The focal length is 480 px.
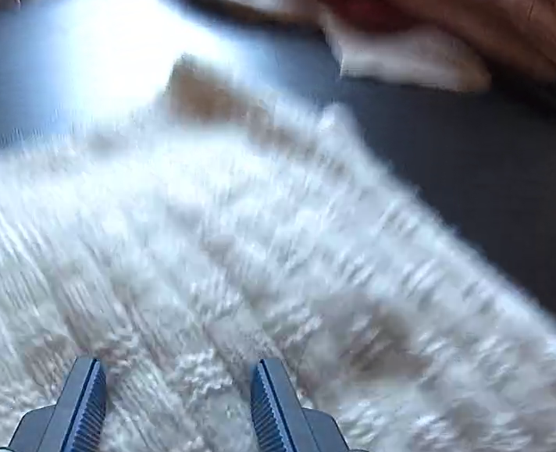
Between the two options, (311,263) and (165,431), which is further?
(311,263)

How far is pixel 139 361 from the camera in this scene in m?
0.13

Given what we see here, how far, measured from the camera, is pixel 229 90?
230mm

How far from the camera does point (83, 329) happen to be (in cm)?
13.8

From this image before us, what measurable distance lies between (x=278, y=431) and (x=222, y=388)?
40 mm

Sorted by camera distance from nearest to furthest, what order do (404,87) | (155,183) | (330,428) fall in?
1. (330,428)
2. (155,183)
3. (404,87)

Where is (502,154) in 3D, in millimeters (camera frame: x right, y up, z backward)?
(165, 52, -323)

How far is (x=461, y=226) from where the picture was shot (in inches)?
10.21

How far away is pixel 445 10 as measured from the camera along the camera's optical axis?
0.40 m

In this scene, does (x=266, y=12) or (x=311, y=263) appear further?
(x=266, y=12)

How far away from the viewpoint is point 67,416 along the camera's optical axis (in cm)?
8.8

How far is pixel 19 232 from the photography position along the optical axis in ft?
0.53

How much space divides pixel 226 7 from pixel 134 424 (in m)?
0.40

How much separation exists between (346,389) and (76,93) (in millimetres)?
260

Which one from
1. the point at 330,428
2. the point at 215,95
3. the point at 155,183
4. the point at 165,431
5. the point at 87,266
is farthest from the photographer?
the point at 215,95

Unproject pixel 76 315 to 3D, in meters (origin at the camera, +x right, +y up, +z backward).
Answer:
(-0.063, -0.028, -0.141)

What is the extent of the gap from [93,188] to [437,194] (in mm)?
192

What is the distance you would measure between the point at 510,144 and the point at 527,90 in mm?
111

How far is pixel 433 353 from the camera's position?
0.485 feet

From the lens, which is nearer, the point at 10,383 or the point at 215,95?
the point at 10,383

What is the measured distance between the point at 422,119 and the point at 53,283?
0.28 m

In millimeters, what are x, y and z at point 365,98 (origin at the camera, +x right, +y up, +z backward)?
(66, 91, -340)

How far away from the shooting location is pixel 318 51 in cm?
38.3
